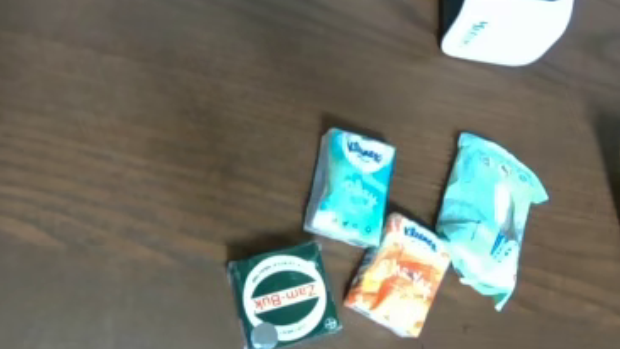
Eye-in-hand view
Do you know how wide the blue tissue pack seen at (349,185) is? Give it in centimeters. About 5.3 cm.
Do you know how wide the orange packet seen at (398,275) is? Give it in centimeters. About 5.5 cm.
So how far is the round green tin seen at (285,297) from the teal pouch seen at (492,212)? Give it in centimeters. About 16.0 cm.
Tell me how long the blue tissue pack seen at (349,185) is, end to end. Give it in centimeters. About 7.7 cm.
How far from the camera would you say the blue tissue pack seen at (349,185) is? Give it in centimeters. About 37.7 cm.
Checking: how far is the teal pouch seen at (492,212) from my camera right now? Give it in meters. About 0.392 m.
